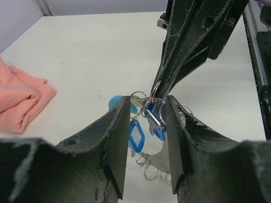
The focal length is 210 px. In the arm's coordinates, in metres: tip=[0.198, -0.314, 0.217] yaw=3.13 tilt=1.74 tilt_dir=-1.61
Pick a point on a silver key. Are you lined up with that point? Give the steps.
Silver key: at (155, 119)
Where the gripper would land if lowered straight down: (177, 200)
Gap right in the picture ≈ -0.001 m
Gap up in the picture ≈ 0.014 m
Picture right, in the arm's axes = (cos(yaw), sin(yaw)) = (cos(3.13), sin(3.13)) = (-1.000, 0.012)
Picture up, in the arm's axes = (-sin(yaw), cos(yaw)) = (-0.012, -1.000)
Move = gap right × picture right + gap up × picture up = -0.001 × (-1.000, 0.012) + 0.014 × (-0.012, -1.000) = (0.001, -0.014) m
Target = tip + move = (0.198, -0.314) + (0.001, -0.014) = (0.199, -0.328) m
Length of the move = √(0.001² + (-0.014)²) = 0.014 m
Lined up (within 0.02 m)? 0.014 < 0.02, so yes
